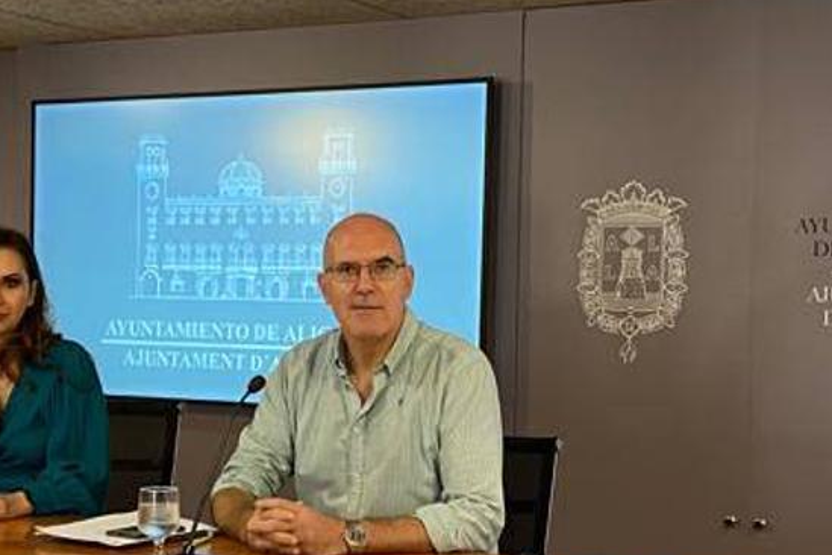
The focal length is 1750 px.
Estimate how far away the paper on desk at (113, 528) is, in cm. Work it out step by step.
Edges: (35, 530), (213, 530)
Physical span ≈ 34.1 cm
Span in the image = 213 - 35 = 178 px
Distance from the camera = focal length · physical span / span in the image = 1750 · 34.1 / 178 = 335.3 cm
